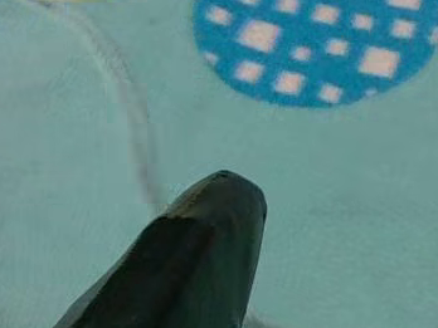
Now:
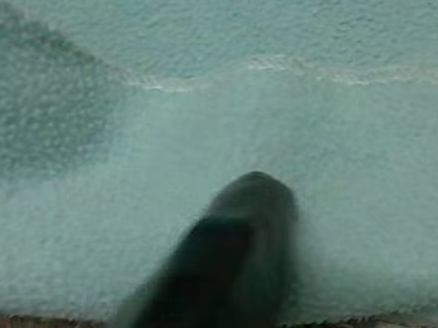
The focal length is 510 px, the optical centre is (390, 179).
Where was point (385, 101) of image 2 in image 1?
out of view
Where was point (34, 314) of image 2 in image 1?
out of view
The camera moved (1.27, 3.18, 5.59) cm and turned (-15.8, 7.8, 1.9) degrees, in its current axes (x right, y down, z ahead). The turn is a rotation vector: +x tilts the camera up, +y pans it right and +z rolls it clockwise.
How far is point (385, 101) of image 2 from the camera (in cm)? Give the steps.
Match in image 1: out of view, so can't triangulate
Depth by eye ~ 11.9 cm
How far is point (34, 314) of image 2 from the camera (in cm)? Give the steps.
Match in image 1: out of view, so can't triangulate
Depth by eye ~ 9.2 cm
